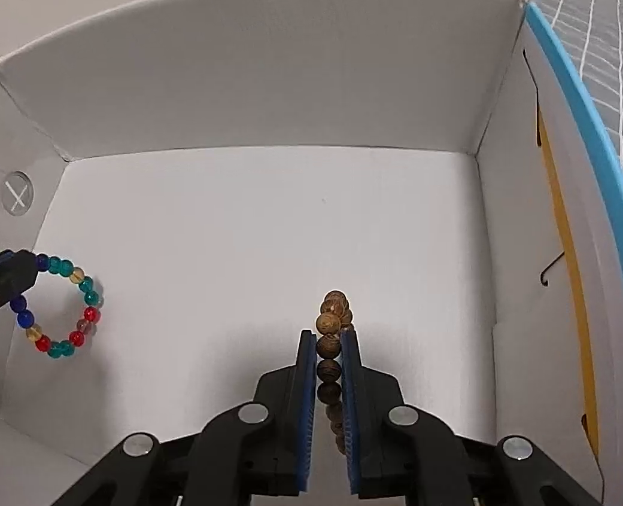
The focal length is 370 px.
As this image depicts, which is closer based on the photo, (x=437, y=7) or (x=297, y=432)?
(x=297, y=432)

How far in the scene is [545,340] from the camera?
11.7cm

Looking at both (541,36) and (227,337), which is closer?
(541,36)

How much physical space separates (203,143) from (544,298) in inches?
8.95

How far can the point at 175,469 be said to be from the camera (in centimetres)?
6.6

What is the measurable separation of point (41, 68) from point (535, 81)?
0.282 m

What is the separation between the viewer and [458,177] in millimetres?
217

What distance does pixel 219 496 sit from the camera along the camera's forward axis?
0.054 metres

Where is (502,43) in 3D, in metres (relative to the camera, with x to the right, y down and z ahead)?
(0.093, -0.104, 0.143)

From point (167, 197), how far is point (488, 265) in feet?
0.682

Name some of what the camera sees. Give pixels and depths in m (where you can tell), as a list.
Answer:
- glass-bead bracelet [65, 309]
- open cardboard box [263, 234]: 0.215 m
- wooden-bead bracelet [333, 324]

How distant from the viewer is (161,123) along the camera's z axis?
0.227 m

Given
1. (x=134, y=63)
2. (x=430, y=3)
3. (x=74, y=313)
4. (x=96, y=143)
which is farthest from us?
(x=96, y=143)

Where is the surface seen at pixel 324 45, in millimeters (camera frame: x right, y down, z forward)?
(5, -105, 165)

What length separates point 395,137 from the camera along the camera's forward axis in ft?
0.723

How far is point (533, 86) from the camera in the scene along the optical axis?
12.4cm

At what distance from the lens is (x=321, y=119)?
0.704ft

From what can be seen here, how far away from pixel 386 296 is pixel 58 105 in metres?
0.259
